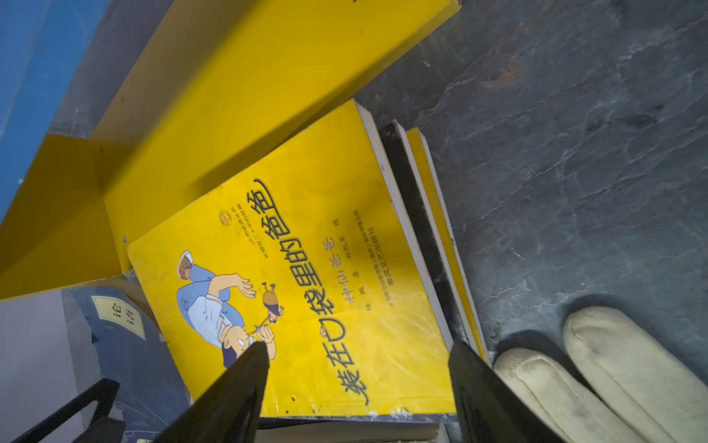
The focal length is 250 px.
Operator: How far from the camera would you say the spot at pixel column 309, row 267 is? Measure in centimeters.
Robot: Maybe 14 cm.
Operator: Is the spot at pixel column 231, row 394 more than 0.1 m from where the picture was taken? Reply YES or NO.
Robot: NO
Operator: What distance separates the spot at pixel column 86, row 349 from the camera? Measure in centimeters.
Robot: It's about 43 cm away.
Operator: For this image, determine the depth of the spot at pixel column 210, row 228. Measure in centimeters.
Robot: Roughly 16 cm from the viewpoint.
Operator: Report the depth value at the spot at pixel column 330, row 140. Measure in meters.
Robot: 0.12 m from the camera.
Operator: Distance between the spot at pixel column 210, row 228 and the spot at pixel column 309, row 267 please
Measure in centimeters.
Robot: I'd say 7 cm.
